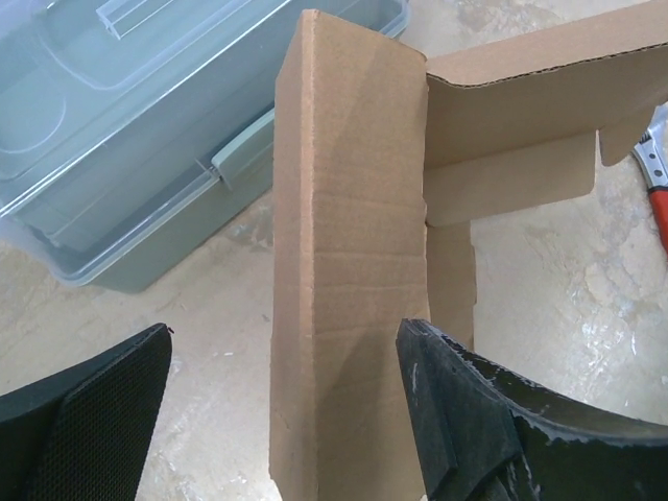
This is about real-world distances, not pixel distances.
* **dist the point at 624,210 to the point at 160,341:** 514 mm
* **depth to the point at 173,461:** 431 mm
* **farther object (the point at 160,341 | the point at 624,210):** The point at 624,210
* **camera depth of the point at 461,418:** 94 mm
* **the point at 141,395 z distance from camera:** 113 mm
* **farther one between the point at 232,422 and the point at 421,113:** The point at 232,422
* **point-to-point distance the point at 461,418–the point at 232,422:** 393 mm
